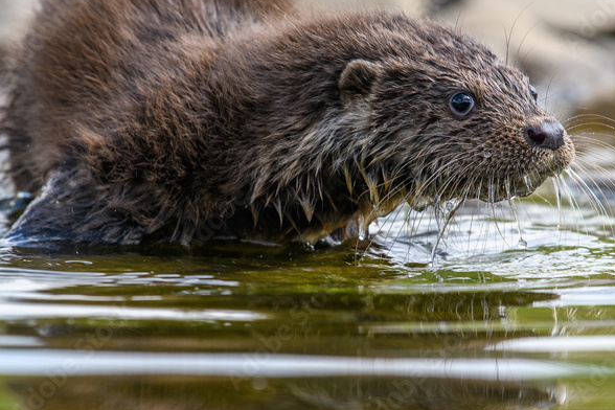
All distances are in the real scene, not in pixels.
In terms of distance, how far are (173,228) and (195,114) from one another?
1.81 ft

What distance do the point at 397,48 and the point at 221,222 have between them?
1.16m

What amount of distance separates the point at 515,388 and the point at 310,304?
1.18 m

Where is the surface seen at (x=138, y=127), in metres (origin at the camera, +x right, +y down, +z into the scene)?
(-0.78, -0.36, 5.46)

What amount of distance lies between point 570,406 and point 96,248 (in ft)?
9.10

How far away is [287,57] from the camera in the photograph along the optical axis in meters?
5.33

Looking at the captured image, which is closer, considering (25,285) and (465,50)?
(25,285)

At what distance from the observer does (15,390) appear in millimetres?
3255

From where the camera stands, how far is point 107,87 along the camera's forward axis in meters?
5.80

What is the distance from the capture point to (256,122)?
17.4ft

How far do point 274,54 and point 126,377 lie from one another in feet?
7.77

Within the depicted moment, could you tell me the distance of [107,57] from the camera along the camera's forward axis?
19.5 ft

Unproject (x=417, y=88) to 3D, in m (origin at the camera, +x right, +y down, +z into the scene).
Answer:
(0.48, -0.51, 5.13)

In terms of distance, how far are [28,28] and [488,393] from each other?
456 cm

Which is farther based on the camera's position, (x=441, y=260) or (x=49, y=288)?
(x=441, y=260)

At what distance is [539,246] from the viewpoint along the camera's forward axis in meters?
5.58

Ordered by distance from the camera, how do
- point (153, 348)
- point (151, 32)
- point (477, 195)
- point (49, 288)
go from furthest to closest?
point (151, 32) → point (477, 195) → point (49, 288) → point (153, 348)

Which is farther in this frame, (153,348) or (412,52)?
(412,52)

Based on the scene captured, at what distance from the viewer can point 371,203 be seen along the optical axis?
5.42 metres

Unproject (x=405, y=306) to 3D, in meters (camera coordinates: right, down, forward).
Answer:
(0.36, 0.38, 4.34)

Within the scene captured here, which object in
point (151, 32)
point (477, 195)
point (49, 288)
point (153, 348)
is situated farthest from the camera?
point (151, 32)

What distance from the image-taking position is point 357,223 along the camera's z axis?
5.86 m

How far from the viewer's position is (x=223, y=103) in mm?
5410
